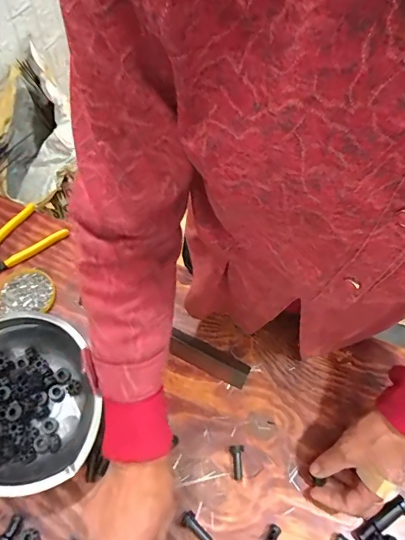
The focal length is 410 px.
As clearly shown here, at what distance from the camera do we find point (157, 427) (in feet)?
1.334

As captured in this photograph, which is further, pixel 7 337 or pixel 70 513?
pixel 7 337

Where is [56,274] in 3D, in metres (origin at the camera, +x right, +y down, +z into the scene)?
(-0.227, 0.007, 0.639)

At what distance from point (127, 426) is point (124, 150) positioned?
274 millimetres

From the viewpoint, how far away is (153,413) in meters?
0.414

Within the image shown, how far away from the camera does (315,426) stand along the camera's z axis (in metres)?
0.540

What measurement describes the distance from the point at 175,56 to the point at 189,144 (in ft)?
0.202

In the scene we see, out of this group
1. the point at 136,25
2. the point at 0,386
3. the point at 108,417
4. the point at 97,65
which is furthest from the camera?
the point at 0,386

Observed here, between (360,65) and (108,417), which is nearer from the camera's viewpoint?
(360,65)

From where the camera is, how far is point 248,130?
0.669ft

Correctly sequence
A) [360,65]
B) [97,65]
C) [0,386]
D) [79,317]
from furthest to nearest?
[79,317] > [0,386] > [97,65] > [360,65]

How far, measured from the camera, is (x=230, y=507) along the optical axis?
48.8 cm

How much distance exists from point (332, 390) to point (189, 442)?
20.5 cm

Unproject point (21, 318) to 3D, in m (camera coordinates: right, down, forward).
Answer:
(-0.239, 0.063, 0.543)

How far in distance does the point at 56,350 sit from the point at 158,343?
24.5 cm

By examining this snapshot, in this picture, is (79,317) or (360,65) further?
(79,317)

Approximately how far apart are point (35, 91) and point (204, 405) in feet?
3.114

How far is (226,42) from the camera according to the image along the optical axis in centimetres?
18.5

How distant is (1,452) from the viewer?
1.616 feet

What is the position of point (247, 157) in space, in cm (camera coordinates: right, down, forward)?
(2.4, -6.0, 21.4)

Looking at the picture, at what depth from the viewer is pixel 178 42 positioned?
17.5cm

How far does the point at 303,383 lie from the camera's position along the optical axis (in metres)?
0.565
